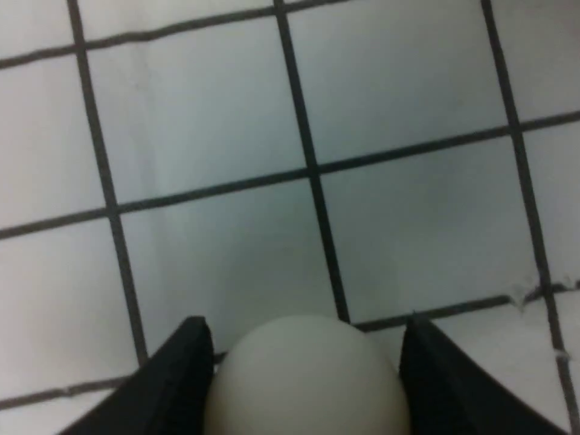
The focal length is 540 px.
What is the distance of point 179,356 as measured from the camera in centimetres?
9.7

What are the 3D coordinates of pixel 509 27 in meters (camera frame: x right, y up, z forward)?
(0.052, 0.045, 0.130)

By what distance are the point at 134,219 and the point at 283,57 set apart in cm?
5.2

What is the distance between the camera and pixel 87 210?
0.419ft

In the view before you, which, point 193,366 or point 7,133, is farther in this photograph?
point 7,133

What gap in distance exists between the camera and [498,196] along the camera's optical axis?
12.9 centimetres

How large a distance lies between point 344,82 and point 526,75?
1.71 inches

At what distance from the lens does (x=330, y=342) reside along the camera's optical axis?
0.392 feet

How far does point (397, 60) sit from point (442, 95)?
13 mm

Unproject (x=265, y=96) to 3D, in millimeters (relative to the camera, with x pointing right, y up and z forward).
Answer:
(-6, 29, 129)

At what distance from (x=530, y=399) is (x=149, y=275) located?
9.3 centimetres

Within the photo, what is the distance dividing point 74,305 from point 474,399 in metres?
0.090

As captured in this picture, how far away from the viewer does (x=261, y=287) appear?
0.127m

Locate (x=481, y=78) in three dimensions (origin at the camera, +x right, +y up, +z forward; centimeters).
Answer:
(4.5, 3.3, 13.0)

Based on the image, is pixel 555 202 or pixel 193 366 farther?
pixel 555 202

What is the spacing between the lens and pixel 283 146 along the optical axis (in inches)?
5.07

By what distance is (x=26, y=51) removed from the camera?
5.10 inches

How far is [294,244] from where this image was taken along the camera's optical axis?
0.419 ft

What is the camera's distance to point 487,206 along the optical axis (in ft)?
0.421

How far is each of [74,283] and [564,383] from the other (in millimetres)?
116

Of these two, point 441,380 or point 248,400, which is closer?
point 441,380
